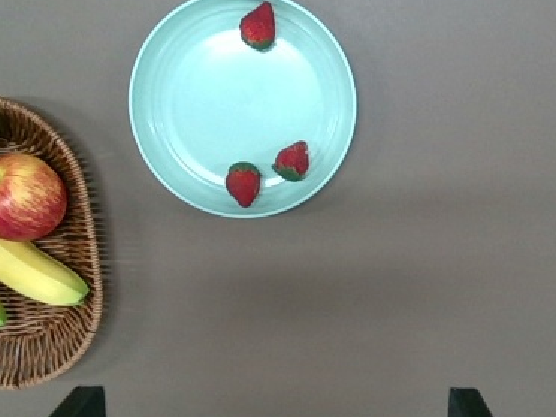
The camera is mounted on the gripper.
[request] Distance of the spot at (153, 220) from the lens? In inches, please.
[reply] Around 22.0 inches.
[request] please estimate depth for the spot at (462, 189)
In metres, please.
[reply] Around 0.526 metres.
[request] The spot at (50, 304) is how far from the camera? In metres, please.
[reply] 0.573 metres or so.
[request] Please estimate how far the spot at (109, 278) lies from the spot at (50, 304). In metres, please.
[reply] Just about 0.061 metres.
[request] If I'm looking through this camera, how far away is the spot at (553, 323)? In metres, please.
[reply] 0.547 metres from the camera.
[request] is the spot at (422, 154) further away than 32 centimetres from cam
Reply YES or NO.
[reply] YES
